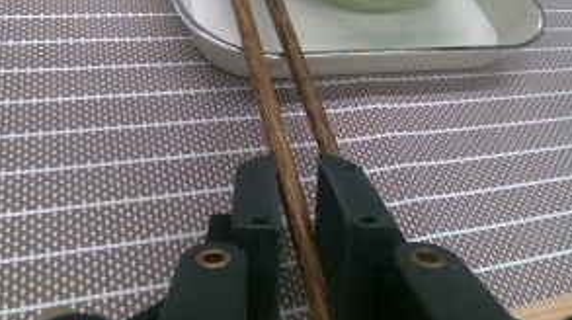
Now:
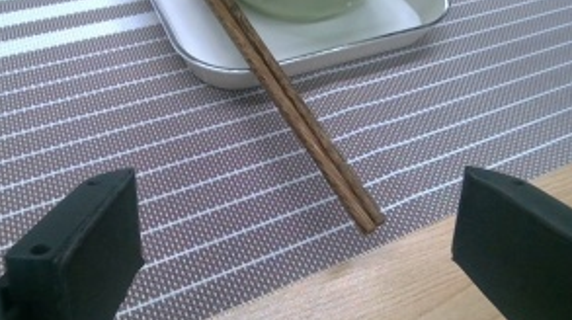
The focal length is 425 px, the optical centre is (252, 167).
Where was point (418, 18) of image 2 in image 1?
[496, 36]
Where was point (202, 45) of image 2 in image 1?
[213, 12]
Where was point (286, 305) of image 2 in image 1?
out of view
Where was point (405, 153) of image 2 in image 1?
[449, 210]
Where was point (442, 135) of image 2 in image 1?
[501, 196]
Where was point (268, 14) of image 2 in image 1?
out of view
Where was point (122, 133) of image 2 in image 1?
[79, 104]
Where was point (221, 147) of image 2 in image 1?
[207, 151]
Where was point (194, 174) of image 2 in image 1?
[160, 181]
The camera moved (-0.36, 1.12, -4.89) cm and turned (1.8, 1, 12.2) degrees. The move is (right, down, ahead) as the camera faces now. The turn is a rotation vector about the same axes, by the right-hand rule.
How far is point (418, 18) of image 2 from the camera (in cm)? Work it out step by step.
Same point in image 1: (496, 36)
Lens distortion: small
With the camera's turn undone = (496, 36) rotated by (-1.8, -1, -12.2) degrees = (453, 5)
Parallax in x = 453 - 418 = 35 px
Pixels from centre = 453 - 252 = 201 px
Depth = (focal length * move right - pixels from centre * move ahead) / parallax = (425 * (-0.36) - 201 * (-4.89)) / 35 = (-153 - (-982.89)) / 35 = 829.89 / 35 = 23.7 cm
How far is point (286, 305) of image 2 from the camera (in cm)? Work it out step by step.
Same point in image 1: out of view, so can't triangulate
Depth ≈ 14.8 cm
